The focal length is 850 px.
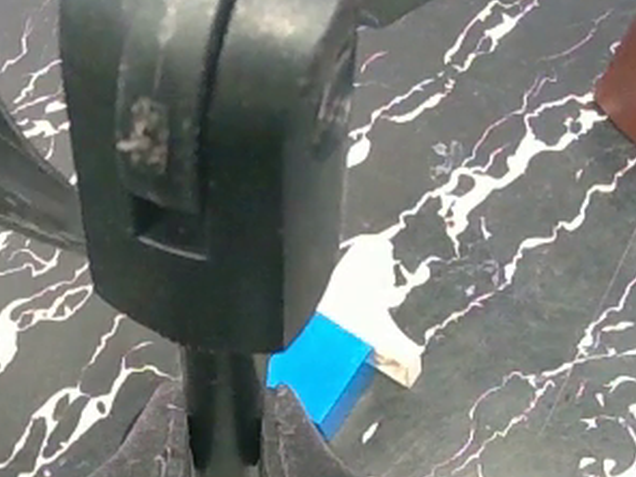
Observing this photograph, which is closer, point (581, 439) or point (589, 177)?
point (581, 439)

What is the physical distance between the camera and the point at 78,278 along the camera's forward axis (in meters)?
0.40

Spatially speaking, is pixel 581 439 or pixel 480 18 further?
pixel 480 18

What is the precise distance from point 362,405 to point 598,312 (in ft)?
0.35

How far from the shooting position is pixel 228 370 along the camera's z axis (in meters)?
0.10

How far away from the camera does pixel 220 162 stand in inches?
2.77

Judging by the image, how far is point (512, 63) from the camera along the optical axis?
1.393 feet

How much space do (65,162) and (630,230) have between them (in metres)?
0.28

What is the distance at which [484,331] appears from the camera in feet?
1.20

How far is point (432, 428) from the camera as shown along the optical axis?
1.154 ft

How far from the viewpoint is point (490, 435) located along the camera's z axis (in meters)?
0.35

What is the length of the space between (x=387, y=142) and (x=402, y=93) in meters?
0.03

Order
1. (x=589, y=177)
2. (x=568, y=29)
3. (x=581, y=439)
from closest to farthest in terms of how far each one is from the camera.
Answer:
(x=581, y=439), (x=589, y=177), (x=568, y=29)

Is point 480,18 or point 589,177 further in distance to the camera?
point 480,18

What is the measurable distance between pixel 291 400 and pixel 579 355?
25.1cm

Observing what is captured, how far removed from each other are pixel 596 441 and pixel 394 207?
13.4cm

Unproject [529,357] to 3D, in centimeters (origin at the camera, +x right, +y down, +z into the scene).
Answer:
(8.8, 5.0, 36.0)

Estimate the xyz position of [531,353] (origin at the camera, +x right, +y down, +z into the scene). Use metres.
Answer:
(0.089, 0.049, 0.361)

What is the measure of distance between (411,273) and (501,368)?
0.188ft

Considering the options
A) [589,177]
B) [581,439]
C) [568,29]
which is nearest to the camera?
[581,439]

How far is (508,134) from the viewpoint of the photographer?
0.41m

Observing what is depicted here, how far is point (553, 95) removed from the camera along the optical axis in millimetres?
413

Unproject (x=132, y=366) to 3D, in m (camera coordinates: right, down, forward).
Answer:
(-0.086, 0.059, 0.380)
